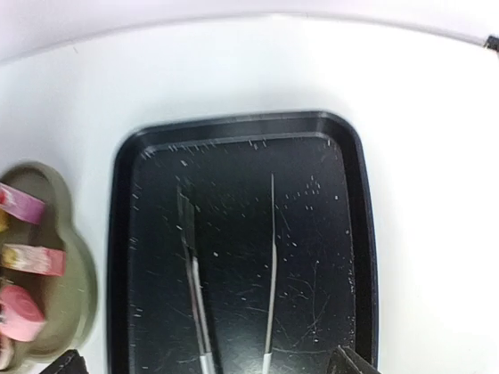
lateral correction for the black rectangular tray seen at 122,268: 82 millimetres left
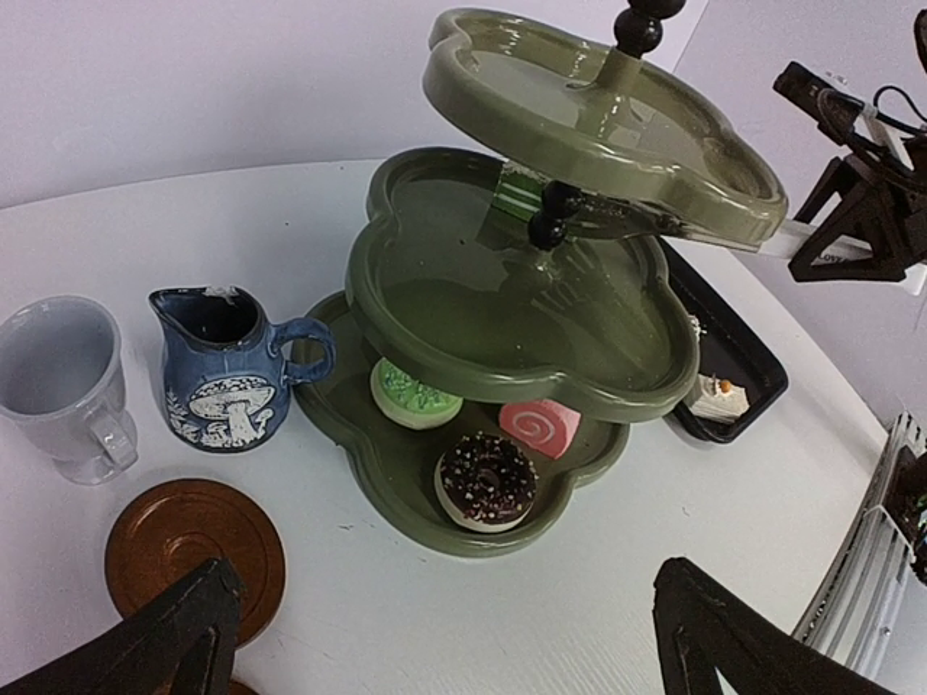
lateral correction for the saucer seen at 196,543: 150 millimetres left
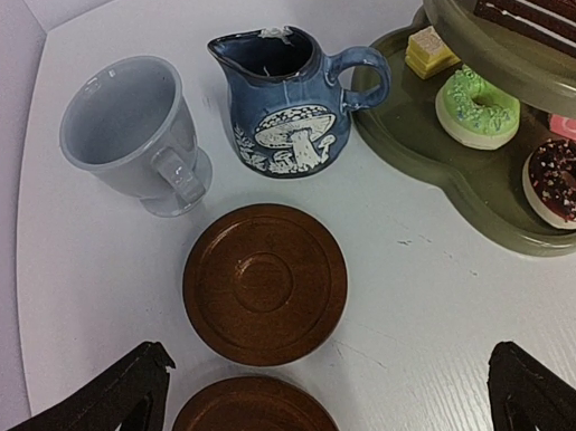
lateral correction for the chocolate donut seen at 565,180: 165 millimetres right
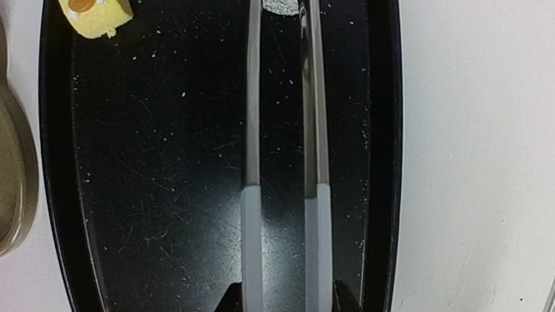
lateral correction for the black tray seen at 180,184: 73 millimetres left
